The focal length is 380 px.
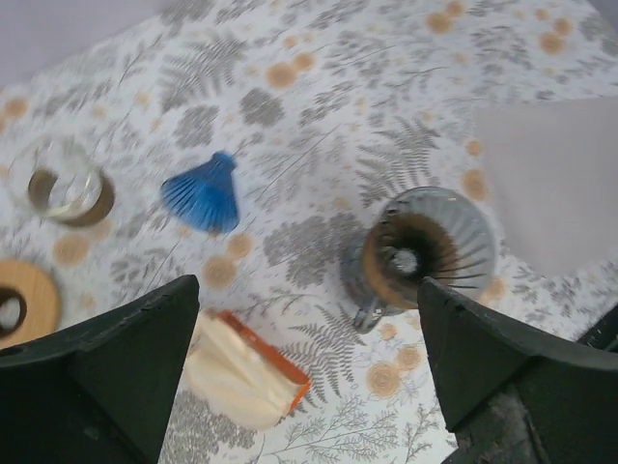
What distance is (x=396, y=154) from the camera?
1.706 ft

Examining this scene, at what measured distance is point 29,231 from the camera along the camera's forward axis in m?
0.456

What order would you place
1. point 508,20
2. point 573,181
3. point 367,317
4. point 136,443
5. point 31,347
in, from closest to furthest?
point 31,347
point 136,443
point 367,317
point 573,181
point 508,20

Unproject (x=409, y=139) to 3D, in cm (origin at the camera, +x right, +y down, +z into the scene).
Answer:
(14.0, -13.4, 52.7)

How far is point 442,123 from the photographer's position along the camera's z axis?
21.15 inches

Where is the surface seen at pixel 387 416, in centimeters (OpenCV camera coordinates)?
(9.1, 21.3, 44.3)

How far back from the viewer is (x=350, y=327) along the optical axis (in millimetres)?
462

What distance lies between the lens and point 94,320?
96mm

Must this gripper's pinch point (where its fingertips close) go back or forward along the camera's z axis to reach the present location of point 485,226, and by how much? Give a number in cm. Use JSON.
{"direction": "forward", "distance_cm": 18.2}

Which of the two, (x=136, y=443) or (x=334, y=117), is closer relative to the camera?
(x=136, y=443)

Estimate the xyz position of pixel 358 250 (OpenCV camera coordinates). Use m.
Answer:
(0.061, 0.019, 0.479)

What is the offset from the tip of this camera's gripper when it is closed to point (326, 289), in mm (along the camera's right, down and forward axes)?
(22, 48, 321)

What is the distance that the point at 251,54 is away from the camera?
0.537 meters

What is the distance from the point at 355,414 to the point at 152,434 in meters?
0.379

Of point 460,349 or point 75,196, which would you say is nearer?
point 460,349

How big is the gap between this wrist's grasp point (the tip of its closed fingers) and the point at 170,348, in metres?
0.055

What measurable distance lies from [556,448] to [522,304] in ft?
1.583

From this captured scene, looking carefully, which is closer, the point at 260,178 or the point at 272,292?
the point at 272,292

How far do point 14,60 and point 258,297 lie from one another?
0.430 metres

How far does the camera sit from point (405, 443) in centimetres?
43.8

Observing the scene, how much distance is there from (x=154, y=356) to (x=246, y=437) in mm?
374

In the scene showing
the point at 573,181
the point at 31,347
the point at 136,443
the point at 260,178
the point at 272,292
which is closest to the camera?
the point at 31,347

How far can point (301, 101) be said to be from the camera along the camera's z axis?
1.728 feet

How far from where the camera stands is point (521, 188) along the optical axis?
53.5cm

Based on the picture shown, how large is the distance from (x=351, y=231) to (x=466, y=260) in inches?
6.73

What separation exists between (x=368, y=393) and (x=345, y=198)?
0.244 m

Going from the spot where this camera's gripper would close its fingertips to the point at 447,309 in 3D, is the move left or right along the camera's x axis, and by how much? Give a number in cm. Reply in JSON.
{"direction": "right", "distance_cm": 4.4}
